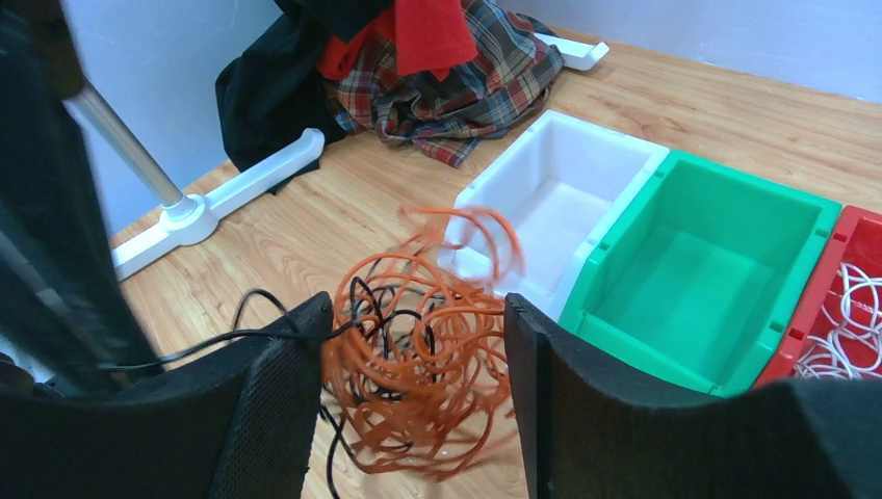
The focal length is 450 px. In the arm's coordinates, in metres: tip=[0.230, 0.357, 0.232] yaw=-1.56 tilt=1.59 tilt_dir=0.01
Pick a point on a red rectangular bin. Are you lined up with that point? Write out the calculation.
Red rectangular bin: at (853, 246)
Going straight down, the gripper lands at: (479, 479)
Offset right in the image ≈ 0.279 m
Offset up in the image ≈ 0.125 m
Image right, in the arm's axes = (cos(yaw), sin(yaw)) = (cos(-1.56), sin(-1.56)) = (0.011, -1.000)
Image up, in the arm's axes = (-sin(yaw), cos(yaw)) = (1.000, 0.011)
Move = offset right * image right + offset up * image up = 0.279 * (0.011, -1.000) + 0.125 * (1.000, 0.011) = (0.128, -0.278) m
Goal = tip + move = (0.230, 0.357) + (0.128, -0.278) = (0.358, 0.079) m
Length of the move = sqrt(0.128^2 + (-0.278)^2) = 0.306 m
Lined up (within 0.02 m)? 0.306 >= 0.02, so no
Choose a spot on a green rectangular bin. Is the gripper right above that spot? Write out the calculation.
Green rectangular bin: at (696, 270)
Going straight down, the gripper lands at: (479, 479)
Offset right in the image ≈ 0.199 m
Offset up in the image ≈ 0.156 m
Image right, in the arm's axes = (cos(yaw), sin(yaw)) = (cos(-1.56), sin(-1.56)) = (0.011, -1.000)
Image up, in the arm's axes = (-sin(yaw), cos(yaw)) = (1.000, 0.011)
Move = offset right * image right + offset up * image up = 0.199 * (0.011, -1.000) + 0.156 * (1.000, 0.011) = (0.158, -0.197) m
Goal = tip + move = (0.230, 0.357) + (0.158, -0.197) = (0.388, 0.160) m
Length of the move = sqrt(0.158^2 + (-0.197)^2) = 0.253 m
Lined up (within 0.02 m)? 0.253 >= 0.02, so no
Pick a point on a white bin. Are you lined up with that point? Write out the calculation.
White bin: at (565, 179)
Going straight down, the gripper lands at: (479, 479)
Offset right in the image ≈ 0.109 m
Offset up in the image ≈ 0.279 m
Image right, in the arm's axes = (cos(yaw), sin(yaw)) = (cos(-1.56), sin(-1.56)) = (0.011, -1.000)
Image up, in the arm's axes = (-sin(yaw), cos(yaw)) = (1.000, 0.011)
Move = offset right * image right + offset up * image up = 0.109 * (0.011, -1.000) + 0.279 * (1.000, 0.011) = (0.280, -0.106) m
Goal = tip + move = (0.230, 0.357) + (0.280, -0.106) = (0.510, 0.251) m
Length of the move = sqrt(0.280^2 + (-0.106)^2) = 0.299 m
Lined up (within 0.02 m)? 0.299 >= 0.02, so no
